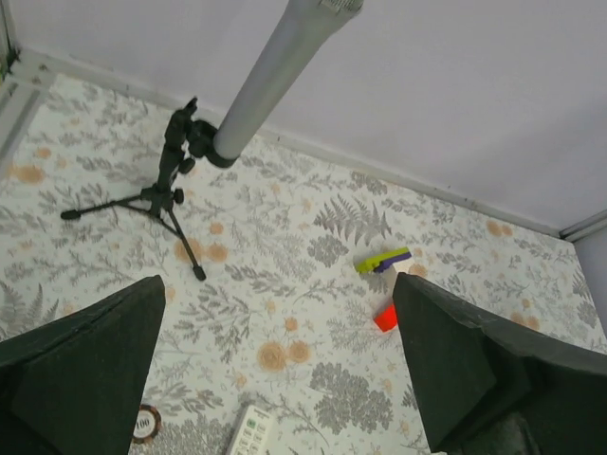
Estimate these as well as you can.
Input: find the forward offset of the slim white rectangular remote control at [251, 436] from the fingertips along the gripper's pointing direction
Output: 0.039 m
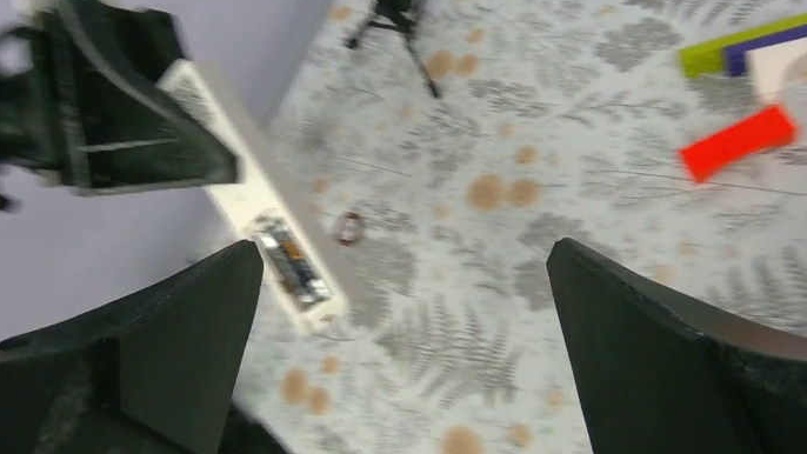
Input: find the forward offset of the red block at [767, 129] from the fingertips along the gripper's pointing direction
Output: 0.187 m
